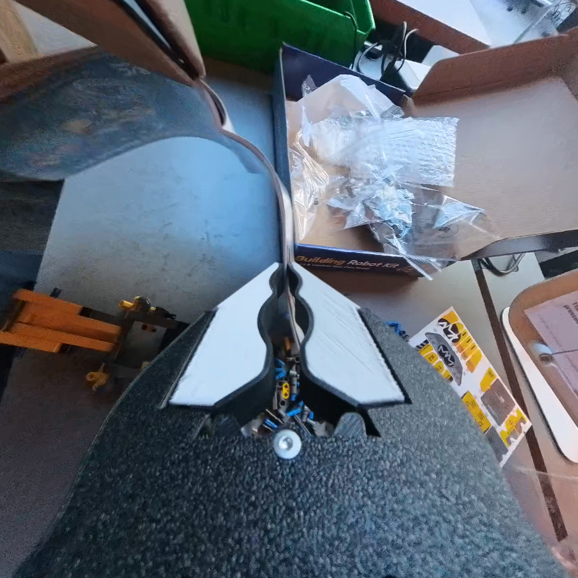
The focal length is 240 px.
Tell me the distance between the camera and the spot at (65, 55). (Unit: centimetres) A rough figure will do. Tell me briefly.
It's roughly 10 centimeters from the lens.
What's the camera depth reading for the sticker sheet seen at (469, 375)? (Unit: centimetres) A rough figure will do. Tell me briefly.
The depth is 34 centimeters.
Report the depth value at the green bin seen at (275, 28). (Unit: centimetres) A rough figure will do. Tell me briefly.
The depth is 35 centimeters.
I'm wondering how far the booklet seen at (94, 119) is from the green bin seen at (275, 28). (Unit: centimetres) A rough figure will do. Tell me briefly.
approx 37 centimeters
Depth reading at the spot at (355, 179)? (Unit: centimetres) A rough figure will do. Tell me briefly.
36 centimeters from the camera.
